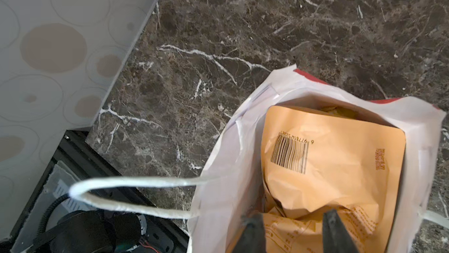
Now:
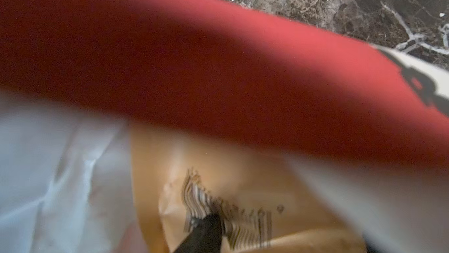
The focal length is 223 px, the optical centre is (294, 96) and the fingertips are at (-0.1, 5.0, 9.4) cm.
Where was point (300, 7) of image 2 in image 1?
[325, 75]
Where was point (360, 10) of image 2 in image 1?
[358, 81]
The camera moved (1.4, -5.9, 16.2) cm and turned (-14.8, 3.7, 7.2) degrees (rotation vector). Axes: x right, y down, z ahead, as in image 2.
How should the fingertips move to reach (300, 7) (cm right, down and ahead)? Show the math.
In image 1: (325, 75)
Lens distortion: small
With the camera's turn undone = (325, 75) rotated by (14.8, -3.7, -7.2) degrees = (305, 11)
Parallax in x = 305 - 300 = 5 px, too small to triangulate
Depth by eye ≈ 23.6 cm
Right of the camera ≈ 0.7 cm
Down from the camera ≈ -8.8 cm
Offset = (right, down, depth) - fingertips = (0.7, -8.8, 23.6) - (-0.1, 5.0, 9.4) = (0.8, -13.8, 14.2) cm
Between the fingers? no
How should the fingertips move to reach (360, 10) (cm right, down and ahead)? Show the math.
In image 1: (358, 81)
Lens distortion: small
With the camera's turn undone = (358, 81) rotated by (14.8, -3.7, -7.2) degrees = (340, 14)
Parallax in x = 340 - 360 = -20 px
Pixels from centre = 340 - 294 = 46 px
Depth = (focal length * move right - pixels from centre * move ahead) / parallax = (223 * 1.4 - 46 * 16.2) / (-20) = (312.2 - 745.2) / (-20) = -433 / (-20) = 21.6 cm
Right of the camera ≈ 6.4 cm
Down from the camera ≈ -7.8 cm
Offset = (right, down, depth) - fingertips = (6.4, -7.8, 21.6) - (-0.1, 5.0, 9.4) = (6.5, -12.8, 12.2) cm
Between the fingers? no
